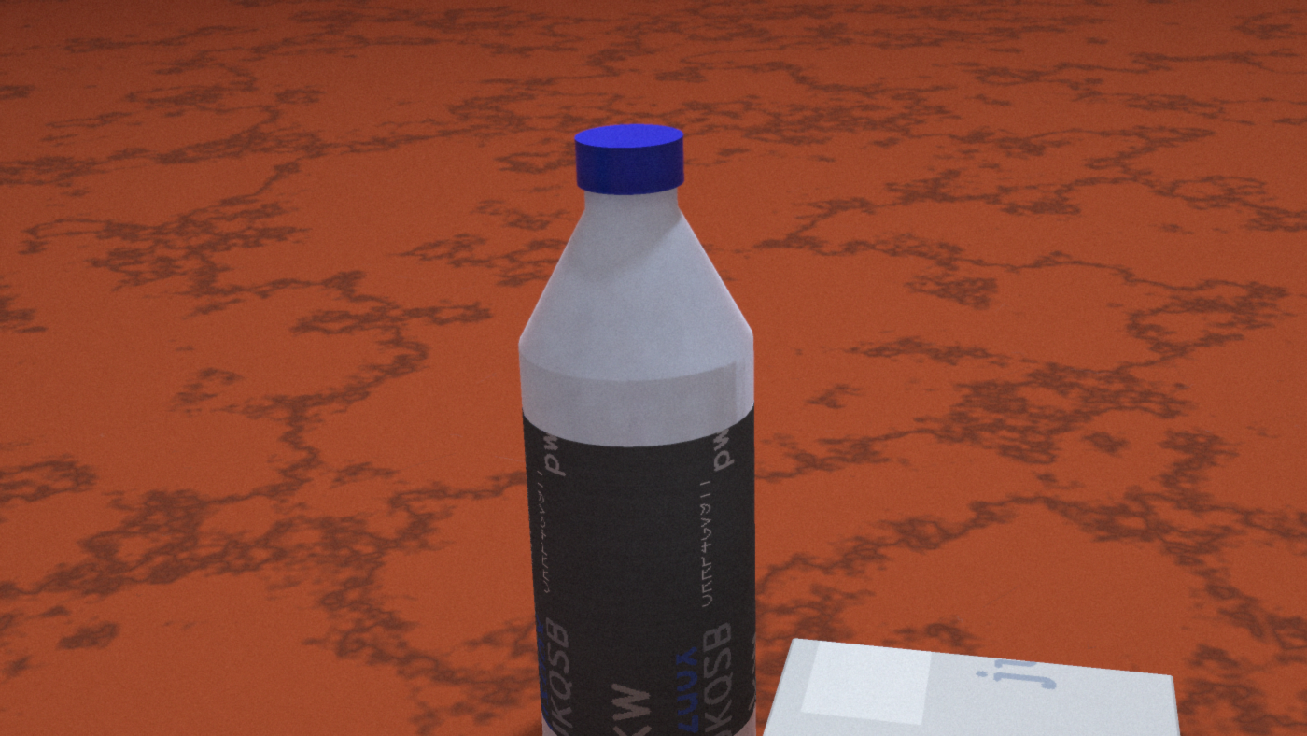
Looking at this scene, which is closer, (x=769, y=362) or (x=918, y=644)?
(x=918, y=644)

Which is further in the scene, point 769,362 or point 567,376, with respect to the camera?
point 769,362

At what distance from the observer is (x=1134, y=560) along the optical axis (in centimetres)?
60.0

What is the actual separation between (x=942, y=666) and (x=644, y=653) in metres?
0.087

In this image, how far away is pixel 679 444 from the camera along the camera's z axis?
42.7 cm

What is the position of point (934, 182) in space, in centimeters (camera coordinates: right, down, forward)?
(21.0, -13.8, 116.2)

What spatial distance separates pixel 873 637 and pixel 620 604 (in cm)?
14.3

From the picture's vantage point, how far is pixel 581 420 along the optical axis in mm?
426

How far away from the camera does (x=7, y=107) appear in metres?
1.551

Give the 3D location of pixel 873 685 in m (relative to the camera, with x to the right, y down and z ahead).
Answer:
(0.057, 0.083, 0.405)

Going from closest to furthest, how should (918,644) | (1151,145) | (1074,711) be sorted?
(1074,711) → (918,644) → (1151,145)

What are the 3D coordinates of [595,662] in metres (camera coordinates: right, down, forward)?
(-0.017, 0.086, 0.453)

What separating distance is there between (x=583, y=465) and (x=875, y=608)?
0.184m

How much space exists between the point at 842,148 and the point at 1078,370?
52.3cm

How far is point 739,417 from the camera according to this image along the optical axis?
440 millimetres

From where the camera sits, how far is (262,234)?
107.8 centimetres

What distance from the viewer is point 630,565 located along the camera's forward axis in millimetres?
438

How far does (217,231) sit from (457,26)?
961 mm

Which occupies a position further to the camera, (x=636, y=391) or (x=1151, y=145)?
(x=1151, y=145)

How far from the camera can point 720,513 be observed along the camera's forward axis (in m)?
0.442

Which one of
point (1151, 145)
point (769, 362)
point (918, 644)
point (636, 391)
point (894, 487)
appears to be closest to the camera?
point (636, 391)

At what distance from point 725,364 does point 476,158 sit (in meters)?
0.886

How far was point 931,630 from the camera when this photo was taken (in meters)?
0.555
